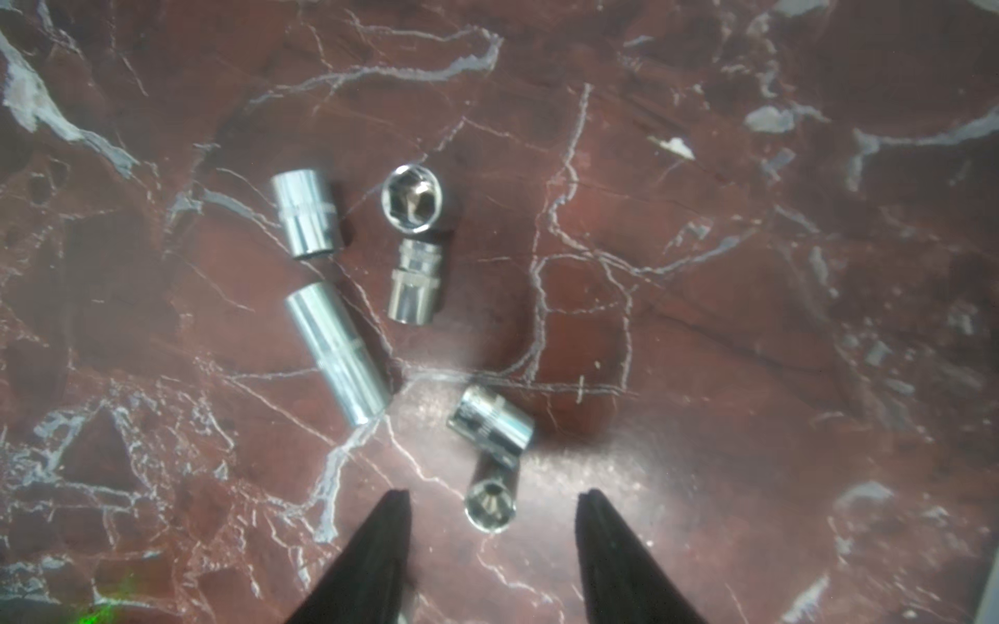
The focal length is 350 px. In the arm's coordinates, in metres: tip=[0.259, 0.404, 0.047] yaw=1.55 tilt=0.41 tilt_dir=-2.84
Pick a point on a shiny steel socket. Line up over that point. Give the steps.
Shiny steel socket: pixel (317, 308)
Going straight down, the gripper lands at: (503, 459)
Offset right in the picture ≈ -0.063 m
Offset up in the picture ≈ 0.048 m
Picture right, in the arm's axes = (cos(yaw), sin(yaw)) = (cos(1.55), sin(1.55)) = (0.021, 1.000)
Picture up, in the arm's axes = (-sin(yaw), cos(yaw)) = (-1.000, 0.021)
Move = offset right × picture right + offset up × picture up = -0.063 × (0.021, 1.000) + 0.048 × (-1.000, 0.021) = (-0.049, -0.062) m
New position = tip + move = (0.259, 0.404) + (-0.049, -0.062) = (0.210, 0.342) m
Distance to move = √((-0.049)² + (-0.062)²) = 0.079 m
Lined up already (within 0.02 m)? 0.079 ≥ 0.02, so no
